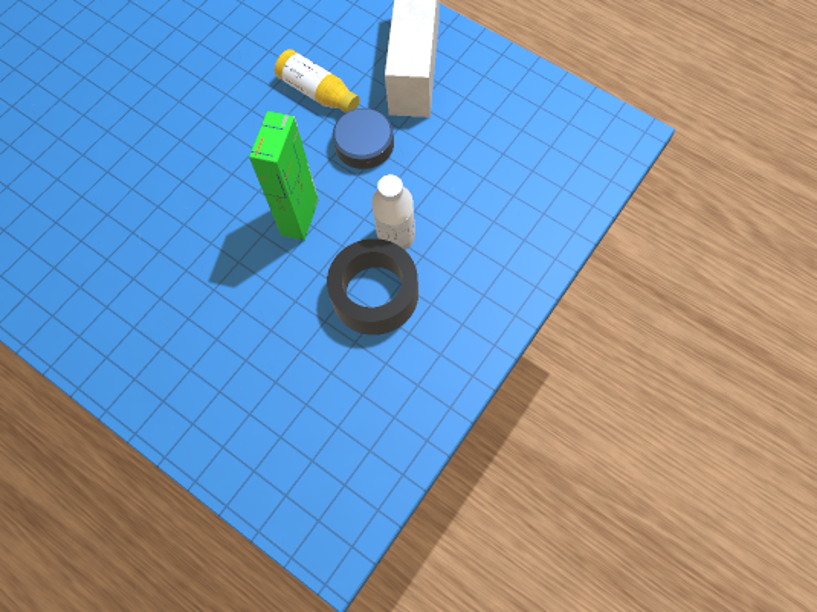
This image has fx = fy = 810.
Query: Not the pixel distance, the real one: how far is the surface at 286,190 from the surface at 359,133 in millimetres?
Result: 195
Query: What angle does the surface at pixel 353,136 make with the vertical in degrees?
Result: 90
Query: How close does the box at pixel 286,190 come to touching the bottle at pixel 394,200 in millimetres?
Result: 92
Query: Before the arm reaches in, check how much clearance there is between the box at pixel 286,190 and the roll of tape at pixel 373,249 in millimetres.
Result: 68
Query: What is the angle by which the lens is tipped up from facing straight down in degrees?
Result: 22
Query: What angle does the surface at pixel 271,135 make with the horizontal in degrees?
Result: 0
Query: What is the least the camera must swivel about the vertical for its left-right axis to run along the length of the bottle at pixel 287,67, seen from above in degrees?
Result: 37
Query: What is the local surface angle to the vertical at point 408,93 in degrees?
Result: 0
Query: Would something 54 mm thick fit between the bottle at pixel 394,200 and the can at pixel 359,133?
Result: Yep.
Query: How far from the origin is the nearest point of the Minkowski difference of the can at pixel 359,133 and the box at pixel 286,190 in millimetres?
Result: 66
